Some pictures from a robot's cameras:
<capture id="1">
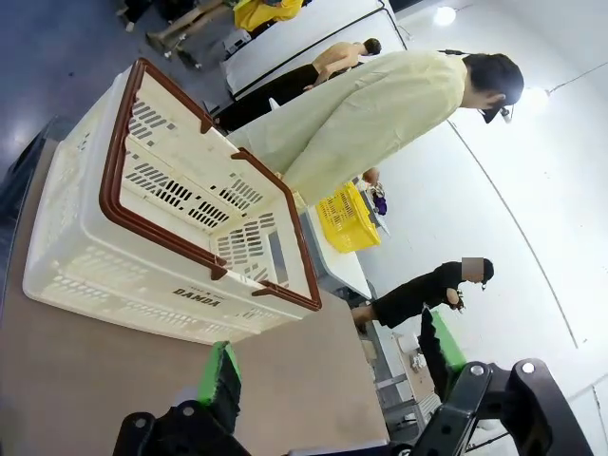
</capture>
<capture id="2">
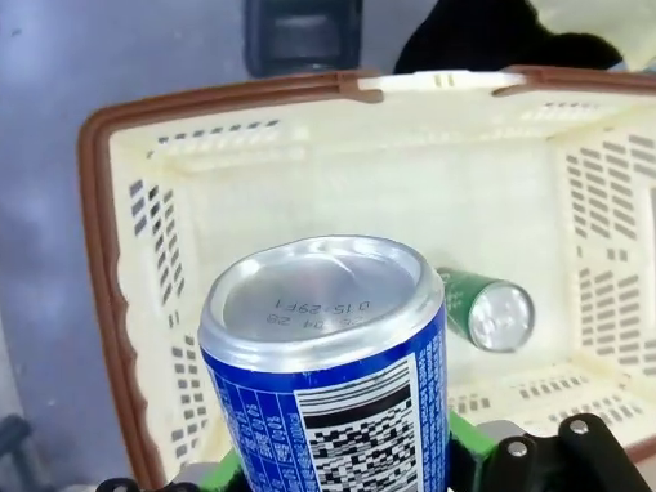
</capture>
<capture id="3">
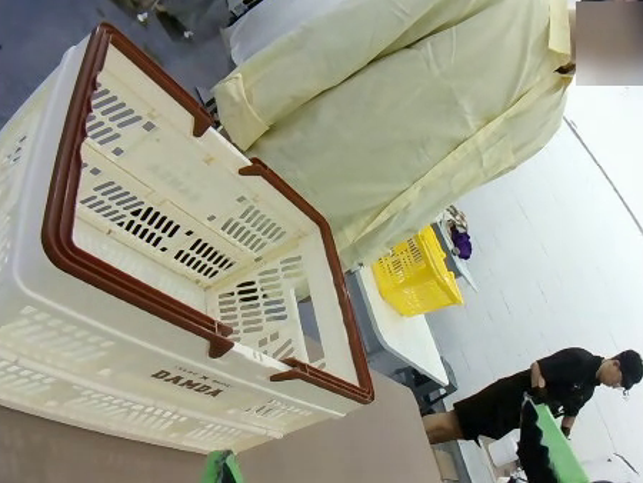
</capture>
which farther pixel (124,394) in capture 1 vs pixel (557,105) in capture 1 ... Pixel (557,105) in capture 1.
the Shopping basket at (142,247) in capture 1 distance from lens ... 0.30 metres.
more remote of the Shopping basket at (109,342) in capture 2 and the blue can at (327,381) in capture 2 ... The Shopping basket.
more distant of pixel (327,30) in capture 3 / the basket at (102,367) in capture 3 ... Pixel (327,30) in capture 3.
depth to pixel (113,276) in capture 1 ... 0.33 metres.
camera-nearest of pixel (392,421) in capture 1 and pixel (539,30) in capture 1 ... Pixel (392,421) in capture 1.
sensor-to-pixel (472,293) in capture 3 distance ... 4.62 metres.
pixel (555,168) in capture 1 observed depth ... 3.70 metres.
